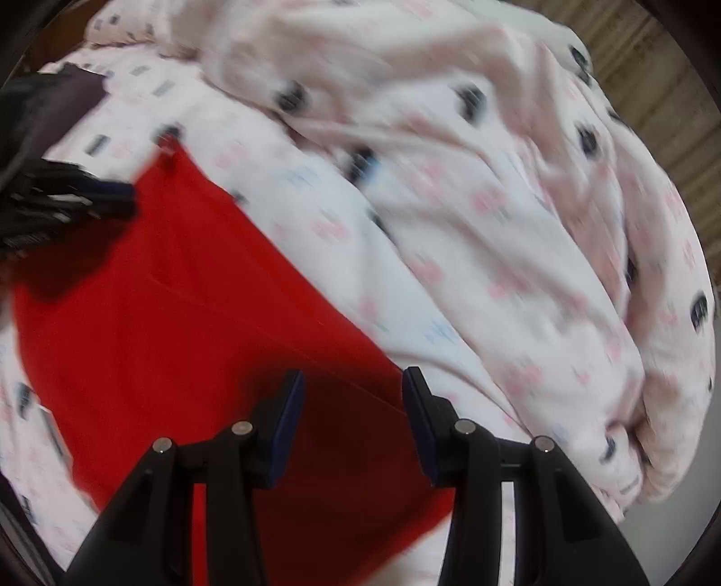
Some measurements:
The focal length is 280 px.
**From the camera, how far is the spot at pixel <211, 404>? Round it.**
14 cm.

**From the camera, how far is the spot at pixel <449, 167>? Round it.**
15 cm.

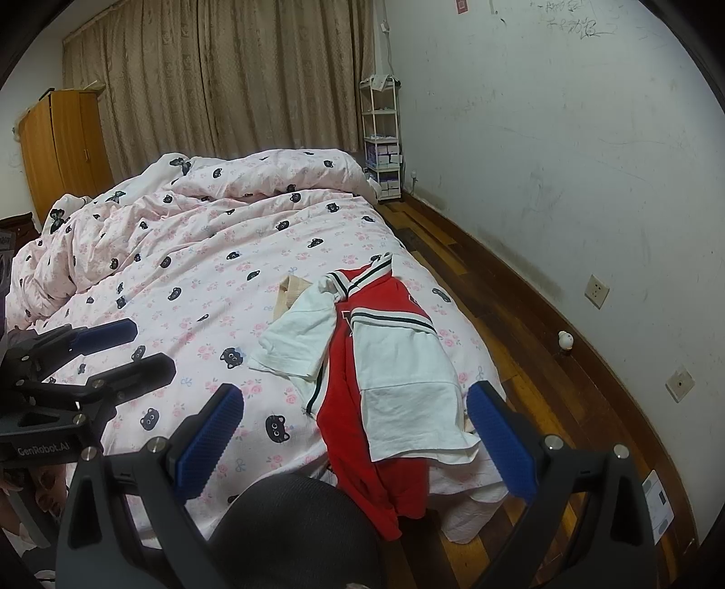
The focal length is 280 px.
**From the camera, how far is the spot at pixel <253, 492>? Round it.**
22 cm.

**From the camera, how far is the spot at pixel <336, 535>? Round it.**
18 cm.

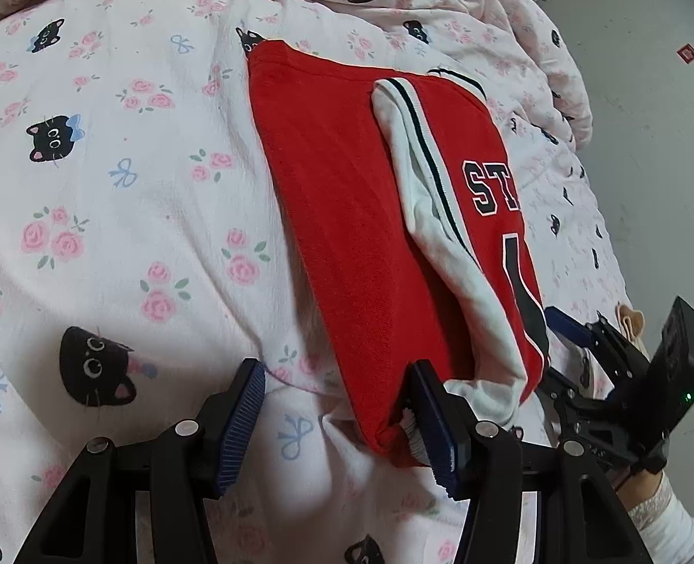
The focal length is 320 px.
**From the camera, how far is the spot at pixel <477, 403>? Round it.**
12 cm.

**From the camera, how far is the spot at pixel <379, 434>? Round it.**
10 cm.

